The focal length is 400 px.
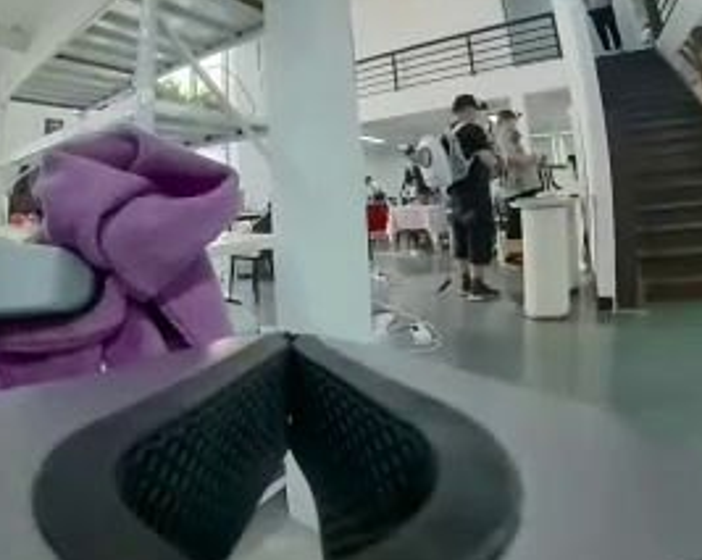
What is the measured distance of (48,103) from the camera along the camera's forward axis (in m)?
1.97

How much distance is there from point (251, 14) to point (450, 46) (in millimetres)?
6082

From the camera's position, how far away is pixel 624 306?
2.47 m

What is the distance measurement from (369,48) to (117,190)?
25.625 feet

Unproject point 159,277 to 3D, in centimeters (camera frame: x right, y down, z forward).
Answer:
(-8.4, 0.2, 16.7)

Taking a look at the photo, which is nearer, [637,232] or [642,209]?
[637,232]

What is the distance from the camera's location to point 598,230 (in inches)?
97.08

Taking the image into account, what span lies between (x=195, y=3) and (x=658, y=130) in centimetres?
446.0

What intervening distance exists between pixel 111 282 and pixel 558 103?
747.3 centimetres

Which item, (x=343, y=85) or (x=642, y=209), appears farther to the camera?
(x=642, y=209)

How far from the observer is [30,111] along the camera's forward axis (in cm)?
265.1

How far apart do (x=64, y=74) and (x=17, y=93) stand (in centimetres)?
54.7

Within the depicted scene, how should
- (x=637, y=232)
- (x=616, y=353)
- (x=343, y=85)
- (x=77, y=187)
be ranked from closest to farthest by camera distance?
1. (x=77, y=187)
2. (x=343, y=85)
3. (x=616, y=353)
4. (x=637, y=232)

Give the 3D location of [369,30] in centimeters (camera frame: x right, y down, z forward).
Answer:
(46.2, -468.9, 658.4)

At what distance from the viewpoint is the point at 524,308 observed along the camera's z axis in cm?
279.9

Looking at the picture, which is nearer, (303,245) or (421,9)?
(303,245)

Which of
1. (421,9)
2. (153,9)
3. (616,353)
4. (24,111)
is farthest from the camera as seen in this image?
(421,9)

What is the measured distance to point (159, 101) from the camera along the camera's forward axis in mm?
1021

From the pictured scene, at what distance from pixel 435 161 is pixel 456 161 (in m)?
0.16

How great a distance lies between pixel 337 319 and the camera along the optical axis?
4.305 ft

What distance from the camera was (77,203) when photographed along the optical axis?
0.468ft

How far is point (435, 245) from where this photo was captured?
5.32m

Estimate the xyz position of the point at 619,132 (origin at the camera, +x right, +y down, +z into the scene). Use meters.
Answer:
(1.751, -0.819, 2.225)
